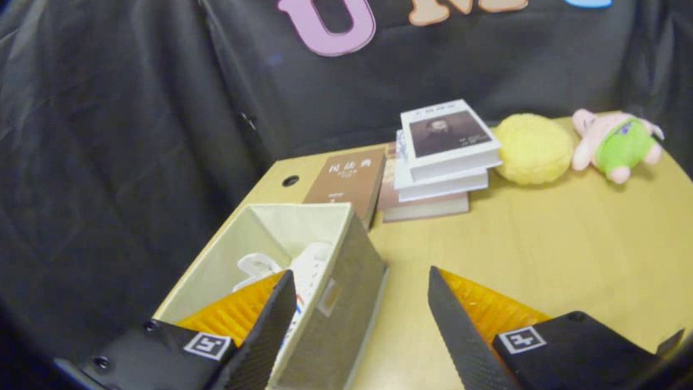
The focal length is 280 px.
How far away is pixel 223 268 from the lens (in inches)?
14.56

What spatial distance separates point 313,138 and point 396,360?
88.3 centimetres

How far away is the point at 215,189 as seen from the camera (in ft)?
3.113

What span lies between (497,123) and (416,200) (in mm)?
491

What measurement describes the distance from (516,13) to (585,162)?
1.704 feet

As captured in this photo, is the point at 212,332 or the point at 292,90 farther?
the point at 292,90

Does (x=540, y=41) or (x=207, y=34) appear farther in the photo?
(x=207, y=34)

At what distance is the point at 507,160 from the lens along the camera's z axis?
44.1cm

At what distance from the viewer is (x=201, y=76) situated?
813 mm

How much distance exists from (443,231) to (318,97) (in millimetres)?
687

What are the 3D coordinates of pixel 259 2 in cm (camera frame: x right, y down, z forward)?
(-31.8, -74.4, 69.1)

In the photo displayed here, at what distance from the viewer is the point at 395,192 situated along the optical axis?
52.5 cm

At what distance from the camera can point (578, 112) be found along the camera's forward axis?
0.487m

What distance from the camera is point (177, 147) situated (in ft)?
2.635

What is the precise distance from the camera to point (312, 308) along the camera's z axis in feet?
0.736

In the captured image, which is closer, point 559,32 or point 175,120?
point 559,32

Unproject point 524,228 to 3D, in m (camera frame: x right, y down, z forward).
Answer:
(0.291, 0.070, 0.384)

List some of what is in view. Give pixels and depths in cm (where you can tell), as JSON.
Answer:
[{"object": "storage box", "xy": [334, 312], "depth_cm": 26.0}, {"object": "pink-green plush toy", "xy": [615, 144]}, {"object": "yellow plush", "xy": [534, 149], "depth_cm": 40.1}, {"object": "table", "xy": [576, 253], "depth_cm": 29.5}]
